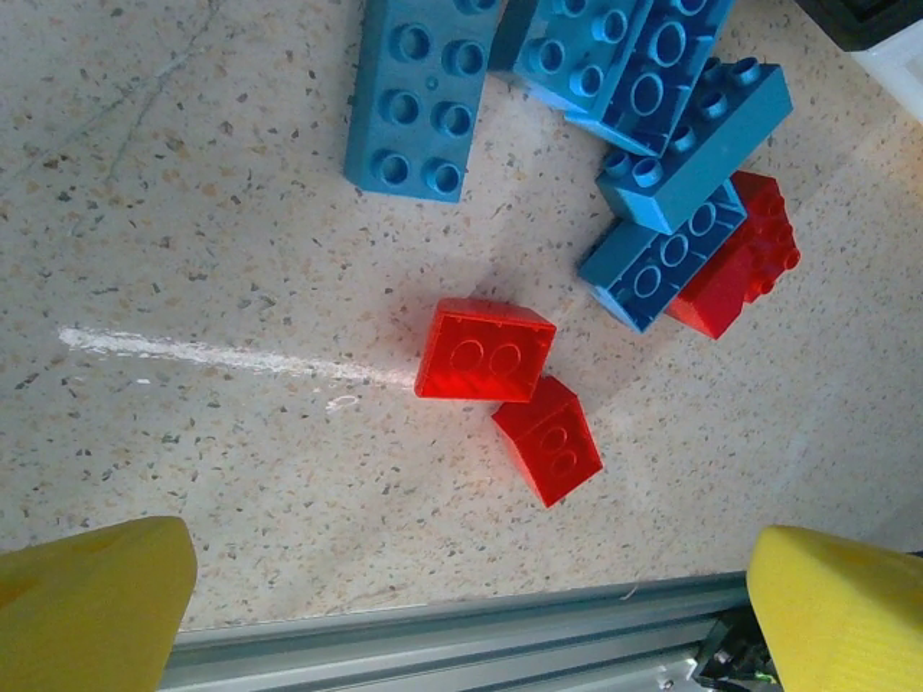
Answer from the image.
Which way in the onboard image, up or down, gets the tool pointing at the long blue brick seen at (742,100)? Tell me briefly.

Direction: up.

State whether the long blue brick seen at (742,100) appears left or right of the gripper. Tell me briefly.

Easy: right.

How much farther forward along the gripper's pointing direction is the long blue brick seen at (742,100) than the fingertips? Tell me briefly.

Approx. 139 mm.

